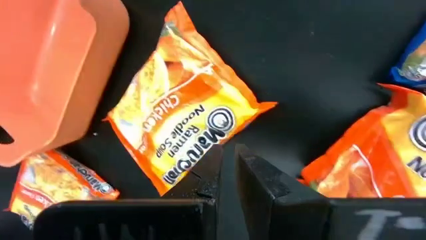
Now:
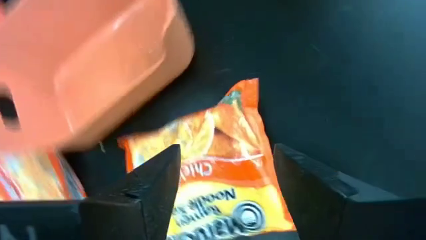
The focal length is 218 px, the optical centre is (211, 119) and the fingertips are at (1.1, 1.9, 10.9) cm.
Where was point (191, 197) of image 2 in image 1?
[171, 129]
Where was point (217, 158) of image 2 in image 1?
[178, 86]
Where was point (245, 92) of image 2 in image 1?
[178, 19]
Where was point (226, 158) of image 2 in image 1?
[184, 82]
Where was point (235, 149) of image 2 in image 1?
[186, 70]
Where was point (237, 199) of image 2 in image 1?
[206, 111]
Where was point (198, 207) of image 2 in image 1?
[180, 134]
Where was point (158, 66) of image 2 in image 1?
[92, 40]
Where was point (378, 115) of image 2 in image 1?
out of view
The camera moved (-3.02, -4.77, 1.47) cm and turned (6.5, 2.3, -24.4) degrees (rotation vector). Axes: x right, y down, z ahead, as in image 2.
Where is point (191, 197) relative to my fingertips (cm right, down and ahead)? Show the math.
Same point in image 1: (171, 129)
Lens distortion: small
Without the rotation = (171, 129) rotated by (-6.5, -2.3, 24.4) degrees = (156, 134)
Disparity in y = 134 - 197 = -63 px
Pixels from centre = 134 - 119 = 15 px
Depth = (focal length × move down - pixels from centre × move ahead) / disparity = (218 × (-4.77) - 15 × 1.47) / (-63) = (-1039.86 - 22.05) / (-63) = -1061.91 / (-63) = 16.9 cm
Right of the camera = (x - centre x) × depth / focal length = (191 - 211) × 16.9 / 218 = -1.6 cm
Down from the camera = (y - centre y) × depth / focal length = (197 - 119) × 16.9 / 218 = 6.0 cm
Offset = (right, down, depth) - fingertips = (-1.6, 6.0, 16.9) - (1.1, 1.9, 10.9) = (-2.7, 4.1, 6.0) cm
Is that point where the fingertips would close? no
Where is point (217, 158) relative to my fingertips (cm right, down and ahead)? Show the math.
Same point in image 1: (178, 86)
Lens distortion: small
Without the rotation = (178, 86) rotated by (-6.5, -2.3, 24.4) degrees = (181, 98)
Disparity in y = 98 - 158 = -60 px
Pixels from centre = 98 - 119 = -21 px
Depth = (focal length × move down - pixels from centre × move ahead) / disparity = (218 × (-4.77) - (-21) × 1.47) / (-60) = (-1039.86 - (-30.87)) / (-60) = -1008.99 / (-60) = 16.8 cm
Right of the camera = (x - centre x) × depth / focal length = (217 - 211) × 16.8 / 218 = 0.5 cm
Down from the camera = (y - centre y) × depth / focal length = (158 - 119) × 16.8 / 218 = 3.0 cm
Offset = (right, down, depth) - fingertips = (0.5, 3.0, 16.8) - (1.1, 1.9, 10.9) = (-0.6, 1.1, 5.9) cm
Is that point where the fingertips would close? no
